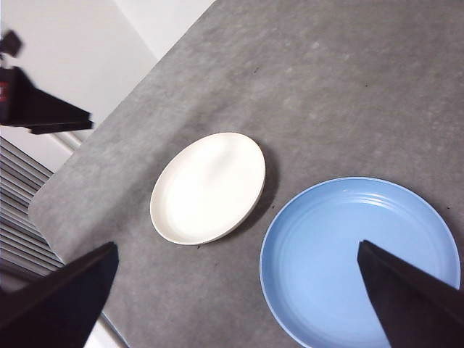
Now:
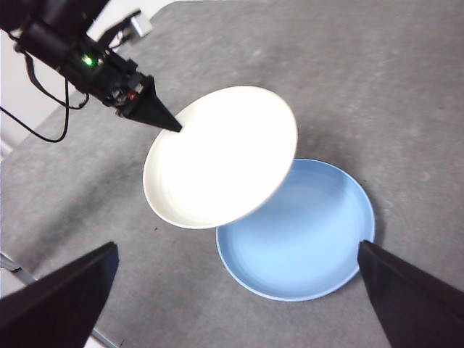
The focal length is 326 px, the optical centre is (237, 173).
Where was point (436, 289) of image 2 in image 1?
on the gripper
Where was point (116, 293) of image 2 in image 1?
[156, 315]
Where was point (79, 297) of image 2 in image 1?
on the gripper
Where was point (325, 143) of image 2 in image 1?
[396, 157]
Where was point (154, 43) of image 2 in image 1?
[206, 40]
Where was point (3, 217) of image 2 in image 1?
[61, 222]
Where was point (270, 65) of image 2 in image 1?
[330, 59]
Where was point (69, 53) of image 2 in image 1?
moved
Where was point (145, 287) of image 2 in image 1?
[184, 312]
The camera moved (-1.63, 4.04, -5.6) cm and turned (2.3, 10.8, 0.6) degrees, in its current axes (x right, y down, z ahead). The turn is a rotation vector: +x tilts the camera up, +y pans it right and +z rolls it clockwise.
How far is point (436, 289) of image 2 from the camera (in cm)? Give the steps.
Match in image 1: it moves with the camera, so can't triangulate
Estimated depth ≈ 8.5 cm
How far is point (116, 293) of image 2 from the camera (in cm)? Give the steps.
Match in image 1: (156, 315)
Lens distortion: small
Corrected for the turn = (156, 315) rotated by (-2.3, -10.8, -0.6) degrees = (86, 343)
Disparity in y = 343 - 293 = 50 px
Pixels from centre = 343 - 173 = 170 px
Depth = (focal length · move down - pixels from centre · move ahead) / disparity = (326 · 4.04 - 170 · (-5.6)) / 50 = (1317.04 - (-952)) / 50 = 2269.04 / 50 = 45.4 cm
